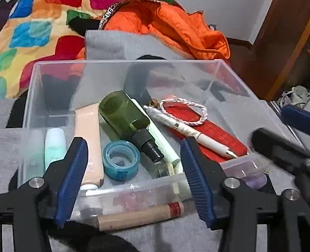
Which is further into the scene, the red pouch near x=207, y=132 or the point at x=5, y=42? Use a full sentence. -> Between the red pouch near x=207, y=132 and the point at x=5, y=42, the greater distance from the camera belongs to the point at x=5, y=42.
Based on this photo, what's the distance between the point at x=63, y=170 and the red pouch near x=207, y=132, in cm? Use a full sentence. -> Between the point at x=63, y=170 and the red pouch near x=207, y=132, the distance is 20.8 centimeters.
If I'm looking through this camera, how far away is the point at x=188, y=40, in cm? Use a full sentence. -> Looking through the camera, the point at x=188, y=40 is about 49.0 centimeters away.
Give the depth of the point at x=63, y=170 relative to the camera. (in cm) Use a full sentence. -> The distance between the lens and the point at x=63, y=170 is 8.6 centimeters.
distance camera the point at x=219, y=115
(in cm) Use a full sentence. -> The photo places the point at x=219, y=115 at a depth of 31.1 centimeters.
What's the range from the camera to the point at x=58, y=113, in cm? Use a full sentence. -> The point at x=58, y=113 is at a depth of 25.5 centimeters.
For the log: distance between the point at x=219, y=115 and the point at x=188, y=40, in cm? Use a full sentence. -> The straight-line distance between the point at x=219, y=115 and the point at x=188, y=40 is 26.5 centimeters.
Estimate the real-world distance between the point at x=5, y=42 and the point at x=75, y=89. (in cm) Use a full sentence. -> From the point at x=5, y=42 to the point at x=75, y=89 it is 44.7 centimeters.
